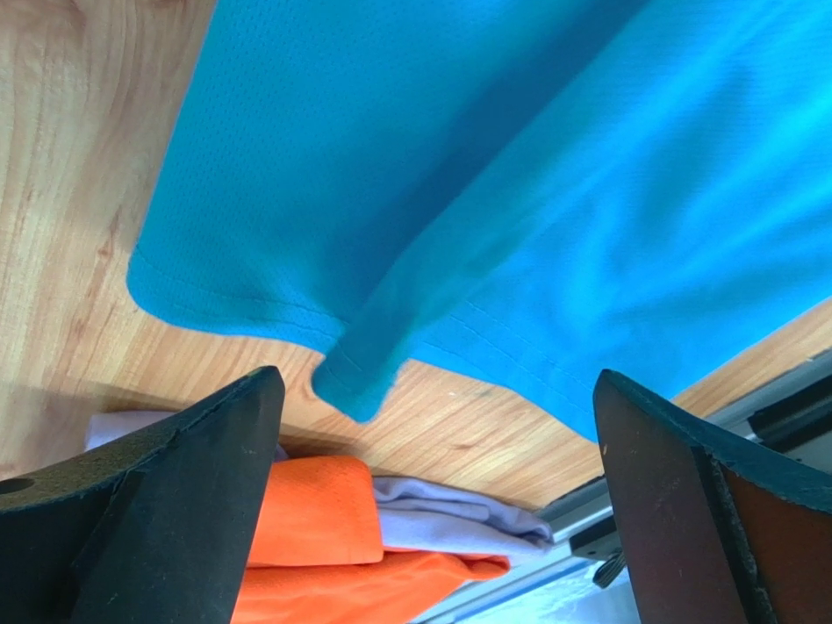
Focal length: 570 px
Verify: TCP axis passes within 2 cm of the teal cloth located at 528,188.
[A] No [B] Yes
=> [A]
Guess how far the teal cloth located at 528,188 is from the lens.
[A] 8 cm [B] 13 cm [C] 5 cm
=> [B]
